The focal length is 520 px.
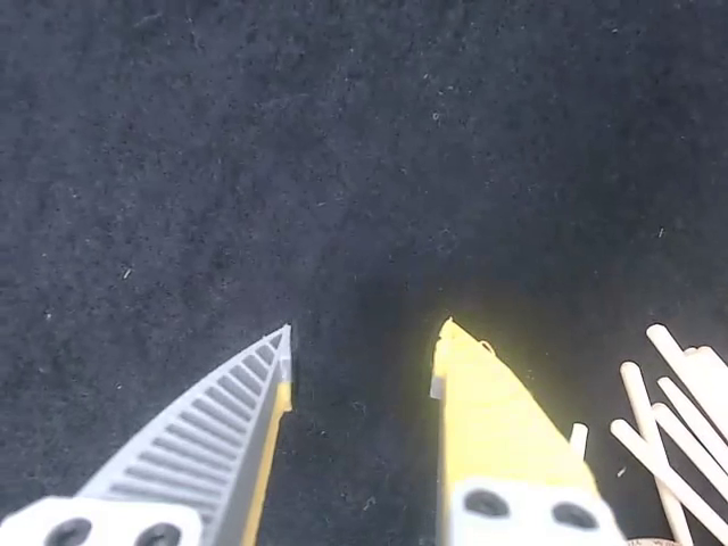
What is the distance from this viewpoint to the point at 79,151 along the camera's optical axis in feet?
0.477

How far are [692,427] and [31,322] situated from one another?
0.682ft

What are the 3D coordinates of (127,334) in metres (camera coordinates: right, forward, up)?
(-0.067, 0.155, -0.021)

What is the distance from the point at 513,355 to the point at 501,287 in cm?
2.3

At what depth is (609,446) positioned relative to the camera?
17.0cm

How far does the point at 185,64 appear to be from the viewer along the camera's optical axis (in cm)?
14.3

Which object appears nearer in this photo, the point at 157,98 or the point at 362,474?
the point at 157,98

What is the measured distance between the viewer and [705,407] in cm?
16.6

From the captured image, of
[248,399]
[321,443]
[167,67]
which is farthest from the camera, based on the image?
[321,443]

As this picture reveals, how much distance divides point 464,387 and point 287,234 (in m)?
0.070

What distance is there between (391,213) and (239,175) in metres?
0.045

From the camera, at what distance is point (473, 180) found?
0.499 feet

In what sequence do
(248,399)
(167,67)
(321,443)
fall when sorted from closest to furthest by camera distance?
(248,399), (167,67), (321,443)

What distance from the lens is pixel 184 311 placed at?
0.154 metres

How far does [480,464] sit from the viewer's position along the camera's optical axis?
0.276 ft

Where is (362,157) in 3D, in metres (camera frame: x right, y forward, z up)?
(0.003, 0.149, 0.031)

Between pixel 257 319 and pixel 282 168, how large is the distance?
0.045 metres

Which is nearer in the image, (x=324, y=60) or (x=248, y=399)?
(x=248, y=399)

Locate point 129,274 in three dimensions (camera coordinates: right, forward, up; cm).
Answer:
(-6.5, 15.2, -0.3)

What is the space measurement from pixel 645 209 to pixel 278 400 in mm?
123

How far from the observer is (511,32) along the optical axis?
0.146 meters

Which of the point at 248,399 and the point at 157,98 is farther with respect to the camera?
the point at 157,98

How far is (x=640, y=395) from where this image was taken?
166 millimetres
